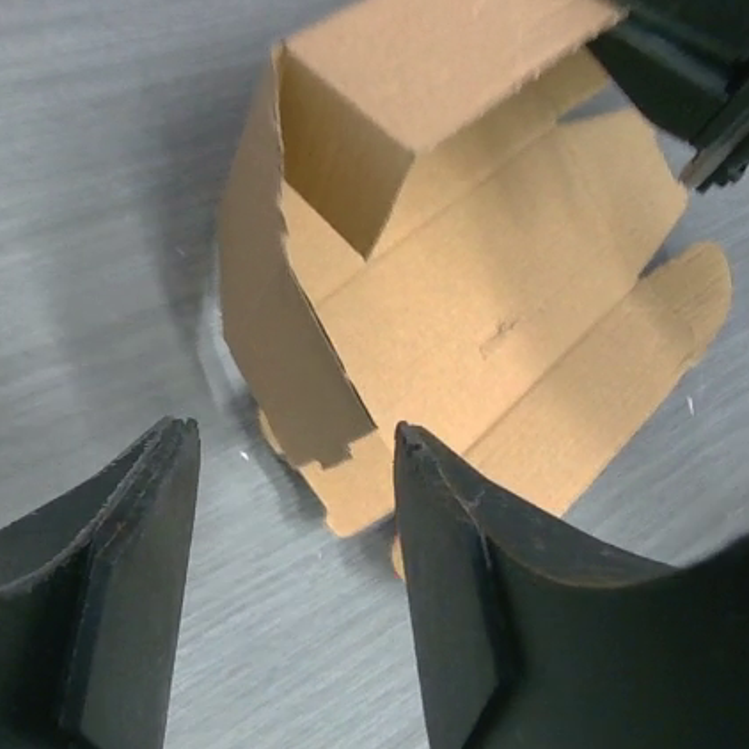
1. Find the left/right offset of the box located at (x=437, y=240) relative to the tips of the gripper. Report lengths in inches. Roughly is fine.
2 right
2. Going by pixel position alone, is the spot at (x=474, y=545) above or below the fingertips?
below
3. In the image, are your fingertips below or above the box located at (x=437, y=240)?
below
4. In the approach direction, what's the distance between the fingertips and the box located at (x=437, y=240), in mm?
148
